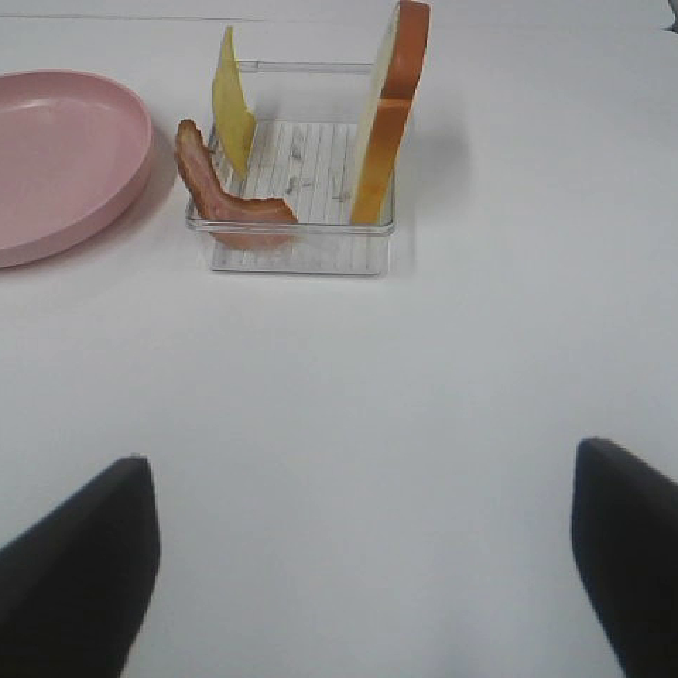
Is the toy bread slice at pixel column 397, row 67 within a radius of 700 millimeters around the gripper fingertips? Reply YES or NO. YES
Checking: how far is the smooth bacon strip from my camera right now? About 450 millimeters.
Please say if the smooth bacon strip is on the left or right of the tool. Looks like left.
